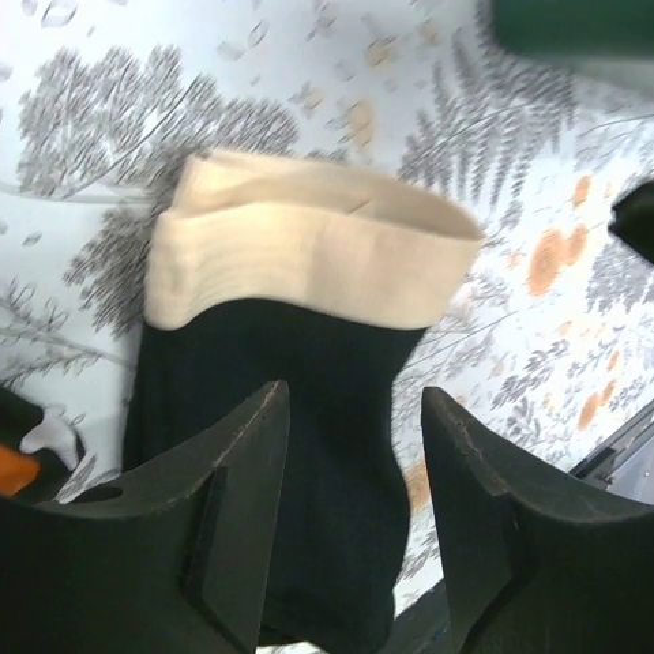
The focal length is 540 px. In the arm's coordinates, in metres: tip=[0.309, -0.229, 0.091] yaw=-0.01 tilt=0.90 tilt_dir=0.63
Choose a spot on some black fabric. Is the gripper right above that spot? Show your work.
Black fabric: at (344, 511)
Going straight down, the gripper lands at: (231, 334)
Error right in the picture ≈ 0.045 m
Error up in the picture ≈ -0.102 m
Picture right, in the arm's axes = (cos(yaw), sin(yaw)) = (cos(-0.01), sin(-0.01)) = (1.000, -0.010)
Picture up, in the arm's axes = (-sin(yaw), cos(yaw)) = (0.010, 1.000)
Move = error right · picture right + error up · picture up = 0.045 · (1.000, -0.010) + (-0.102) · (0.010, 1.000) = (0.044, -0.102) m
Target = tip + move = (0.309, -0.229) + (0.044, -0.102) = (0.353, -0.331) m
Distance to move = √(0.044² + (-0.102)²) = 0.111 m
Lined up (within 0.02 m)? 0.111 ≥ 0.02, so no
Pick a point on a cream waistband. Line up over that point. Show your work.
Cream waistband: at (352, 244)
Going straight down, the gripper lands at: (231, 334)
Error right in the picture ≈ 0.033 m
Error up in the picture ≈ 0.032 m
Picture right, in the arm's axes = (cos(yaw), sin(yaw)) = (cos(-0.01), sin(-0.01)) = (1.000, -0.010)
Picture up, in the arm's axes = (-sin(yaw), cos(yaw)) = (0.010, 1.000)
Move = error right · picture right + error up · picture up = 0.033 · (1.000, -0.010) + 0.032 · (0.010, 1.000) = (0.033, 0.032) m
Target = tip + move = (0.309, -0.229) + (0.033, 0.032) = (0.342, -0.197) m
Distance to move = √(0.033² + 0.032²) = 0.046 m
Lined up already (within 0.02 m)? 0.046 ≥ 0.02, so no
